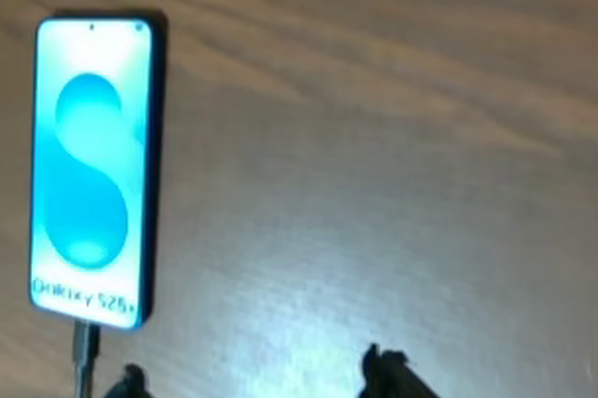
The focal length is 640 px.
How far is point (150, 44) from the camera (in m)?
0.307
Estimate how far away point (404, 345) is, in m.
0.280
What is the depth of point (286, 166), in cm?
29.4
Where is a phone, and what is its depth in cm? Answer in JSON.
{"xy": [97, 48], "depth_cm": 32.0}
